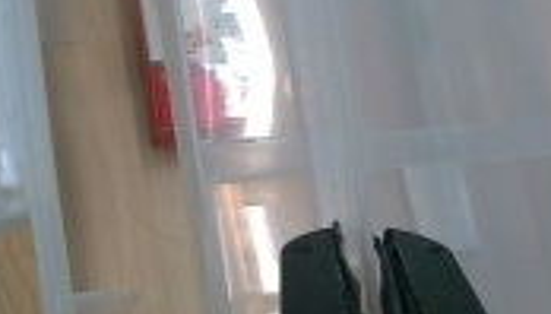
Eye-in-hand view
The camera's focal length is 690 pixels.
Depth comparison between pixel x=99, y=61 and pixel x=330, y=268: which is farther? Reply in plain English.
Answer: Of the two, pixel x=99, y=61 and pixel x=330, y=268, the farther is pixel x=99, y=61.
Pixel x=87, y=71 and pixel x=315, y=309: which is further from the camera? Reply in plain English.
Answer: Ranking pixel x=87, y=71 and pixel x=315, y=309 by depth, the farther comes out as pixel x=87, y=71.
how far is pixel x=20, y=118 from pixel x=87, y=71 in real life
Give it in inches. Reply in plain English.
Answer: As the crow flies, pixel x=87, y=71 to pixel x=20, y=118 is 4.6 inches.
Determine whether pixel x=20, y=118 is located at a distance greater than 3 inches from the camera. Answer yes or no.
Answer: yes
